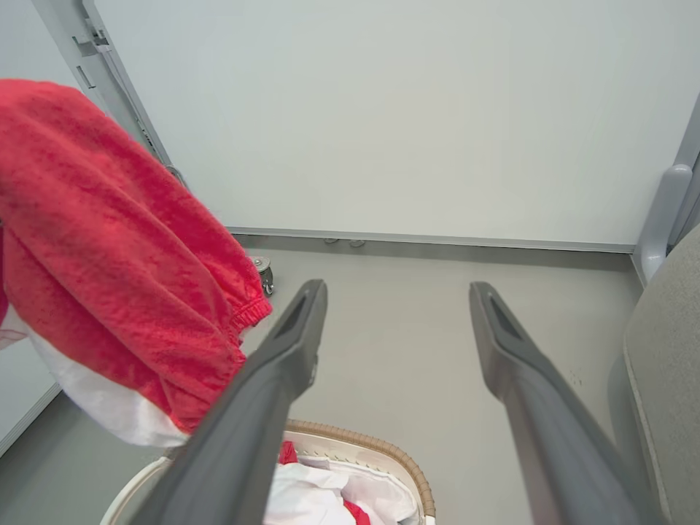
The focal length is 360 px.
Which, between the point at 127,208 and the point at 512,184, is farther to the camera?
the point at 512,184

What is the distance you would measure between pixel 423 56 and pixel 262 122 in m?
0.33

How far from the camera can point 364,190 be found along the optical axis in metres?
0.74

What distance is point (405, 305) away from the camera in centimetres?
72.7

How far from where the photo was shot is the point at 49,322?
0.16 metres

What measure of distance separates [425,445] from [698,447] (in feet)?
1.07

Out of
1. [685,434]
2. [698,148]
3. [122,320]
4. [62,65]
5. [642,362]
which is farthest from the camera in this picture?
[62,65]

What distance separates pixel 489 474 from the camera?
44.2 centimetres

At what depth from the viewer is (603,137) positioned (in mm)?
527

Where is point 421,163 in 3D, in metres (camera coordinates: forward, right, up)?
(0.661, 0.132, 0.181)

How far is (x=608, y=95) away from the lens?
49.3cm

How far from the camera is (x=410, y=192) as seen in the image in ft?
2.31

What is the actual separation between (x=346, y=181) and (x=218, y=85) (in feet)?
0.94

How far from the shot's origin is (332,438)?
0.38 m

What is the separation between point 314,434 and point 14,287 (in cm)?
31.1

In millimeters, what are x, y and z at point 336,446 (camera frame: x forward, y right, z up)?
(384, -15, -203)

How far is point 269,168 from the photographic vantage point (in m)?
0.79

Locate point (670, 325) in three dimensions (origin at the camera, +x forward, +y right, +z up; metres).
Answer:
(0.315, 0.317, -0.061)

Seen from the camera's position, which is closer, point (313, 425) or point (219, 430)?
point (219, 430)

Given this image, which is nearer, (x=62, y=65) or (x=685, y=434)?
(x=685, y=434)

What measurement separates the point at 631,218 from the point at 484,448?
472 mm

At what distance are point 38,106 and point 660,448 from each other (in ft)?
1.71

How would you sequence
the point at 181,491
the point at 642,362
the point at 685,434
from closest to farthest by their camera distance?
the point at 181,491 → the point at 685,434 → the point at 642,362
